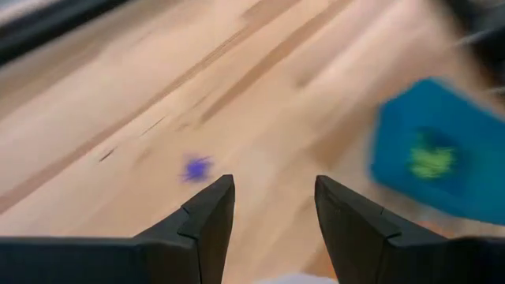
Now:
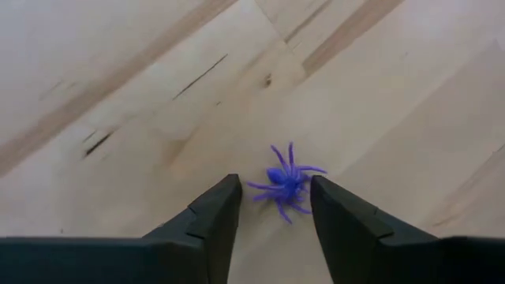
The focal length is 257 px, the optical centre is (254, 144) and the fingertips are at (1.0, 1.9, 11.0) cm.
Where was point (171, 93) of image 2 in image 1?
[141, 132]
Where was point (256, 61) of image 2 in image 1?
[179, 117]
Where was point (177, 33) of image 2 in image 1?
[145, 107]
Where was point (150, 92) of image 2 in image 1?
[131, 133]
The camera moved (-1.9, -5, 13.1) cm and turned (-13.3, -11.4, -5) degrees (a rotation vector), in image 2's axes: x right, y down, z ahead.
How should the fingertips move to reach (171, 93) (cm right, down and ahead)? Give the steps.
In image 1: (141, 132)
Lens distortion: small, but the shift is too small to rely on once the turn is undone
Depth by eye ≈ 9.9 cm
Right of the camera = (x − centre x) × depth / focal length = (171 − 254) × 9.9 / 257 = -3.2 cm
Down from the camera = (y − centre y) × depth / focal length = (93 − 144) × 9.9 / 257 = -2.0 cm
From the fingertips = (right, down, depth) − fingertips = (-3.2, -2.0, 9.9) − (1.0, 1.9, 11.0) = (-4.2, -3.9, -1.1) cm
If I closed now, would that point be between the fingertips? no
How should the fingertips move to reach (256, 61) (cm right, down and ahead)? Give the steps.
In image 1: (179, 117)
Lens distortion: small, but the shift is too small to rely on once the turn is undone
Depth by eye ≈ 10.5 cm
Right of the camera = (x − centre x) × depth / focal length = (256 − 254) × 10.5 / 257 = 0.1 cm
Down from the camera = (y − centre y) × depth / focal length = (61 − 144) × 10.5 / 257 = -3.4 cm
From the fingertips = (right, down, depth) − fingertips = (0.1, -3.4, 10.5) − (1.0, 1.9, 11.0) = (-0.9, -5.3, -0.5) cm
If I closed now, would that point be between the fingertips? no
